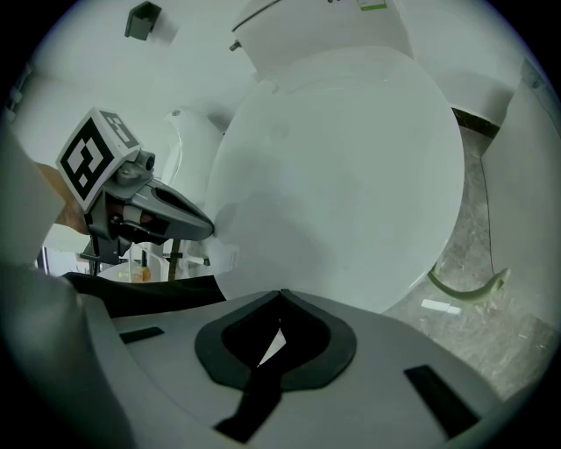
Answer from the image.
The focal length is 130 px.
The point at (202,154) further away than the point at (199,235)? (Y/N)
Y
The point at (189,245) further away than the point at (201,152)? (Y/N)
Y
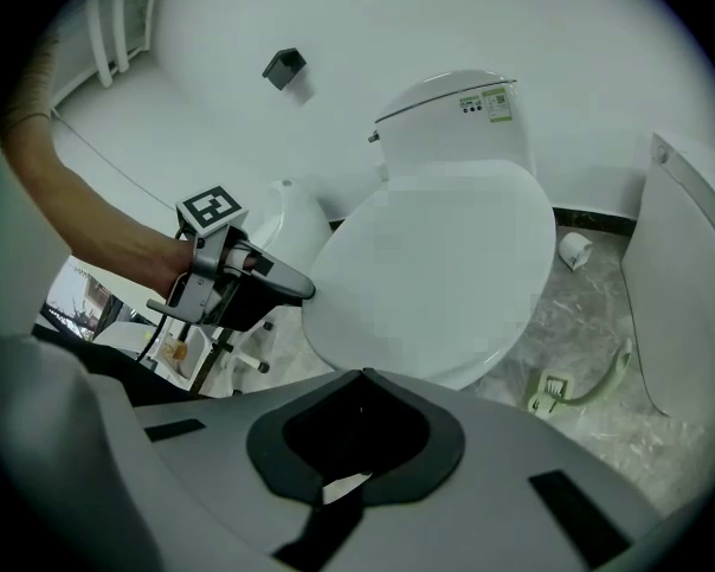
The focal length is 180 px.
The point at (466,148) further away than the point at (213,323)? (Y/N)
Y
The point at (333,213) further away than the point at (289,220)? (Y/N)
Y
